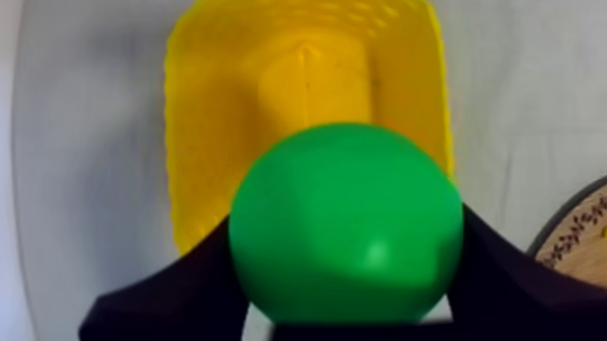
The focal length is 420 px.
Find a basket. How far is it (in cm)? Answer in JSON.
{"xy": [306, 46], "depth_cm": 37.1}
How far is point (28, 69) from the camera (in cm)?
37.5
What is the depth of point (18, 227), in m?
0.370
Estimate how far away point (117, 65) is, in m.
0.378
